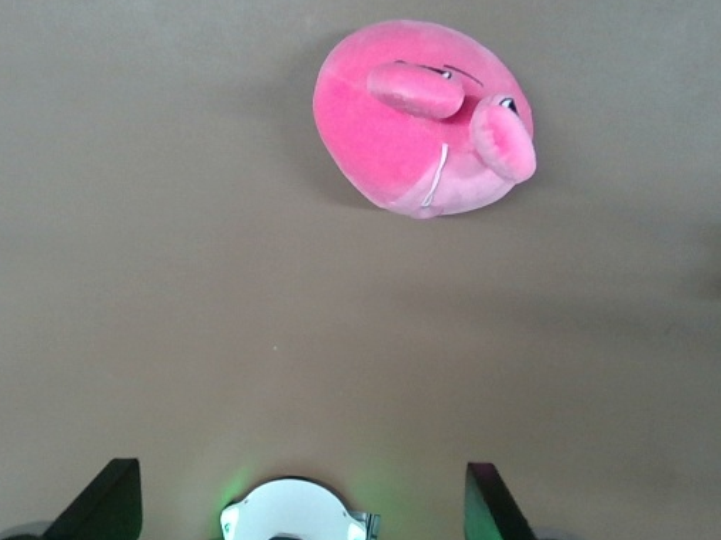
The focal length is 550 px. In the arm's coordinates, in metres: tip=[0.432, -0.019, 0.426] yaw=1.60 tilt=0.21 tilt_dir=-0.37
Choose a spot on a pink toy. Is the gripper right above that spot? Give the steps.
Pink toy: at (424, 120)
Spot straight below the gripper: (361, 234)
Error right in the picture ~ 0.051 m
Error up in the picture ~ 0.110 m
Picture right, in the arm's axes = (cos(yaw), sin(yaw)) = (cos(1.60), sin(1.60)) = (-0.029, 1.000)
Picture up, in the arm's axes = (-sin(yaw), cos(yaw)) = (-1.000, -0.029)
Move = error right * picture right + error up * picture up = 0.051 * (-0.029, 1.000) + 0.110 * (-1.000, -0.029) = (-0.111, 0.048) m
Goal = tip + move = (0.432, -0.019) + (-0.111, 0.048) = (0.321, 0.029) m
Length of the move = sqrt((-0.111)**2 + 0.048**2) = 0.121 m
Lined up (within 0.02 m)? 0.121 >= 0.02, so no
